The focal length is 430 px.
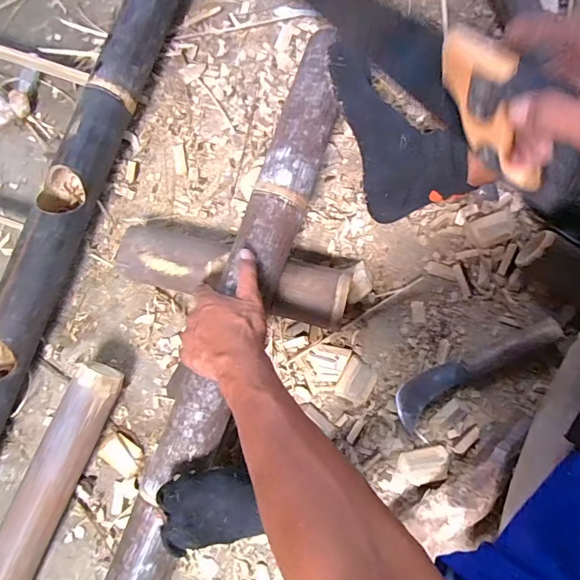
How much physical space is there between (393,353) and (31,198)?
0.574 m

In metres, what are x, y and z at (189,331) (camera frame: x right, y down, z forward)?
(-0.110, 0.046, 0.470)

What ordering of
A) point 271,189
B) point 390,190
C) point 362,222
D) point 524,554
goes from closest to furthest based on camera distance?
point 524,554 → point 271,189 → point 390,190 → point 362,222

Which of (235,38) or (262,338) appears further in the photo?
(235,38)

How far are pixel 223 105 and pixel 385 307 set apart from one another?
387 mm

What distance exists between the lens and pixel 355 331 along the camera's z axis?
1.955ft

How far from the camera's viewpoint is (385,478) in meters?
0.565

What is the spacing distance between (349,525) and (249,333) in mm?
218

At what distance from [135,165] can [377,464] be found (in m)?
0.544

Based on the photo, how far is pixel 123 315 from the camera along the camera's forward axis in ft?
1.975

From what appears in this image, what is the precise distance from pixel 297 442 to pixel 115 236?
438 mm

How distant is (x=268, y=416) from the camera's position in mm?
355

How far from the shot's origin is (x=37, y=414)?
576 millimetres

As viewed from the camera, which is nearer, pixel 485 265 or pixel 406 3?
pixel 485 265

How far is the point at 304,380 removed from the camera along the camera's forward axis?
0.581m

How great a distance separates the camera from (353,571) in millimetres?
240

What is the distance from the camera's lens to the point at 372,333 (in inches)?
23.57

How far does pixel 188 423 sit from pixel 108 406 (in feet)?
0.420

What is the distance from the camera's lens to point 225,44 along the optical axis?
2.166ft

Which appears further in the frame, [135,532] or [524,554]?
[135,532]

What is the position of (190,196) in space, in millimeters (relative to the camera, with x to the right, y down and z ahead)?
(-146, -137, 626)

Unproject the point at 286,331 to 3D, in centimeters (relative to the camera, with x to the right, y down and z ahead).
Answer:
(-0.5, 5.8, 59.4)

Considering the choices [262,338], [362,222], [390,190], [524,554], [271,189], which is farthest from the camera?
[362,222]
